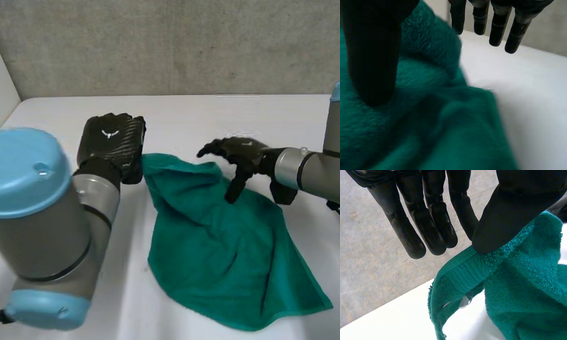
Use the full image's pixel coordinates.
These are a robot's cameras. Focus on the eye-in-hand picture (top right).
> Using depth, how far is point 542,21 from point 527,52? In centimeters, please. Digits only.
12.2
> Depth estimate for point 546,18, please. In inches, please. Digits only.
18.8
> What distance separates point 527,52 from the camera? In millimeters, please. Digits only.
485
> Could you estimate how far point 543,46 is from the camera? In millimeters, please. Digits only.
508
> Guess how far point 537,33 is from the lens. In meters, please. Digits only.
0.512
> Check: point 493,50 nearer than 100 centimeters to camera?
Yes.
